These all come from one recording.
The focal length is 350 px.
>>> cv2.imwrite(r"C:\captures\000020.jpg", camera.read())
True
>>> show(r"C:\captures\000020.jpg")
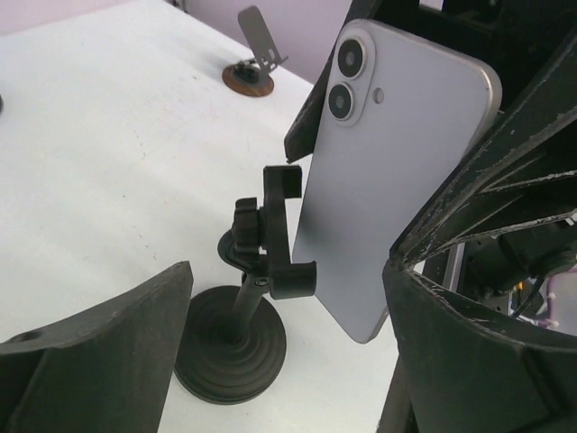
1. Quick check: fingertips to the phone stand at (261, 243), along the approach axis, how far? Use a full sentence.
To be level with the phone stand at (261, 243), the gripper must still advance 1.2 in.
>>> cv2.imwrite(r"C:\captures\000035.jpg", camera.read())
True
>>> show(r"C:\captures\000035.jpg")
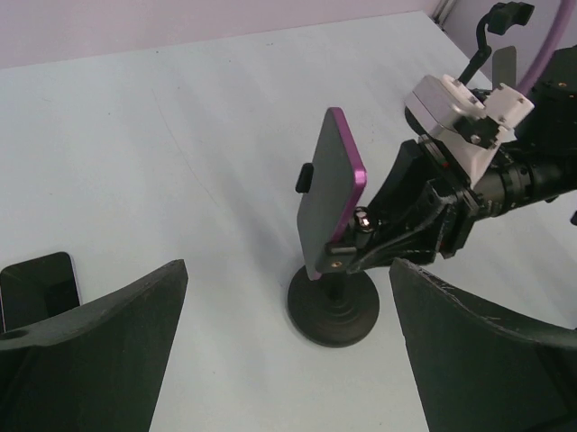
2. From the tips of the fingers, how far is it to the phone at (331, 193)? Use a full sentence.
From the fingertips, the distance to the phone at (331, 193) comes to 4.6 in.
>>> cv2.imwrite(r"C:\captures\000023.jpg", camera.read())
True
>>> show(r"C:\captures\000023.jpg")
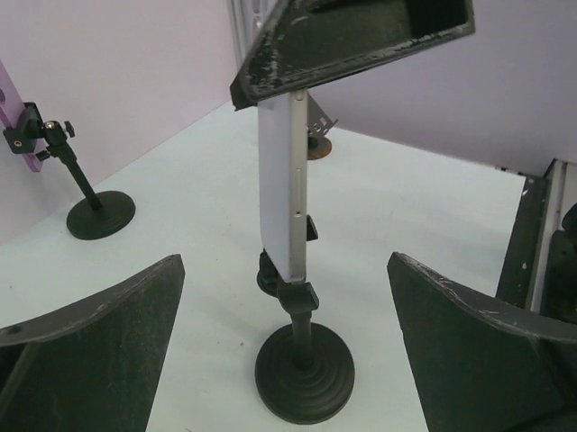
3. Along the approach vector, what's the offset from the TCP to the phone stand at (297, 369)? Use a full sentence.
Projected onto the approach axis, the distance from the fingertips to the phone stand at (297, 369) comes to 1.6 in.
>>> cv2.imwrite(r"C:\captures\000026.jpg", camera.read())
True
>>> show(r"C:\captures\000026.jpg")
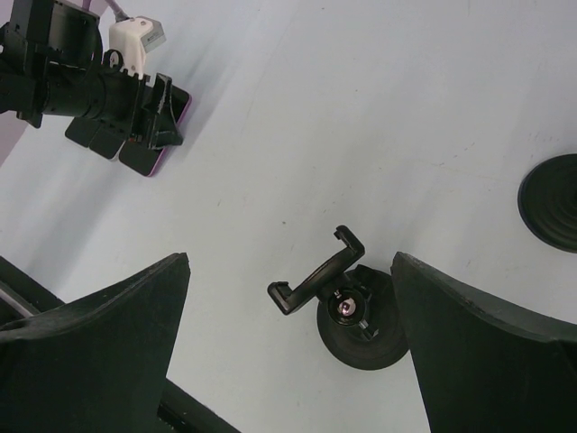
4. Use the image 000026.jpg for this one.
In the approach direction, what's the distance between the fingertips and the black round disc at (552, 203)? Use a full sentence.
Only counting the approach direction, the black round disc at (552, 203) is forward of the fingertip plane by 6.6 in.
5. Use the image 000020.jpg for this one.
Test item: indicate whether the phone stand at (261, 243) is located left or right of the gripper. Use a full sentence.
Compared with the jaws, the phone stand at (261, 243) is off to the left.
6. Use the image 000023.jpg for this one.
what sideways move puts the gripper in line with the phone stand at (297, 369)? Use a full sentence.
Taken left-right from the claw, the phone stand at (297, 369) is located 0.4 in right.
